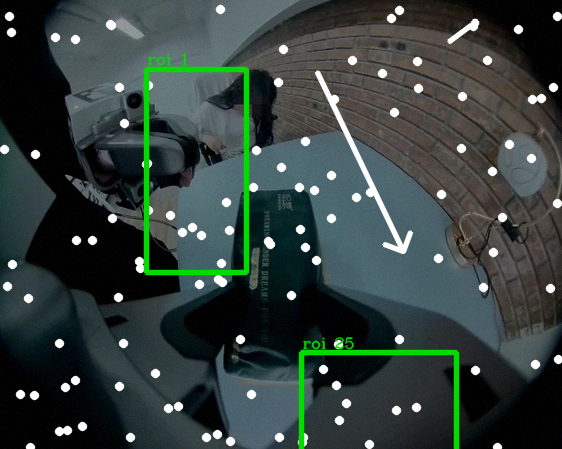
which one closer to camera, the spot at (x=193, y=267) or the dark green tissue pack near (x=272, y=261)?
dark green tissue pack near (x=272, y=261)
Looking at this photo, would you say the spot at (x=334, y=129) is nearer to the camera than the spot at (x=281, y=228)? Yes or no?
no
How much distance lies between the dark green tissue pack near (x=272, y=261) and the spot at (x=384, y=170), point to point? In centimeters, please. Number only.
55.6
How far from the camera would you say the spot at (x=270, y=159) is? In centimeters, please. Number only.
46.5
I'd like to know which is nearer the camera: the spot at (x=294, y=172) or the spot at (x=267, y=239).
spot at (x=267, y=239)
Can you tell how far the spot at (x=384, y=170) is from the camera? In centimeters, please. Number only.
41.4
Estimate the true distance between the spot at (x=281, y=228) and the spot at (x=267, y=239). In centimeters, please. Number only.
1.6
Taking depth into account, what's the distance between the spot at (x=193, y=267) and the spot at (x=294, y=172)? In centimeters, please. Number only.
39.1
